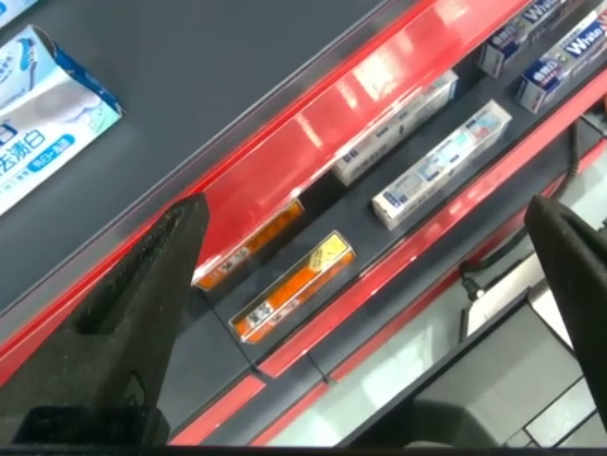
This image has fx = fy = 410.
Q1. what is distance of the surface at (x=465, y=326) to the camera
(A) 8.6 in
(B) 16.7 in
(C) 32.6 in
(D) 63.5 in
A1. C

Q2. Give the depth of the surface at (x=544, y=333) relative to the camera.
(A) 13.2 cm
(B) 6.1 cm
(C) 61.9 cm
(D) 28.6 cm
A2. D

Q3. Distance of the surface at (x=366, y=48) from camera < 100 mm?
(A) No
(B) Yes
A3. A

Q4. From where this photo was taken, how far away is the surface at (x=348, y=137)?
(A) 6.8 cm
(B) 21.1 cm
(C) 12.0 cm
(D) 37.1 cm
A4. B

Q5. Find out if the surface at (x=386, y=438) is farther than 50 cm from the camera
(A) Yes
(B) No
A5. B

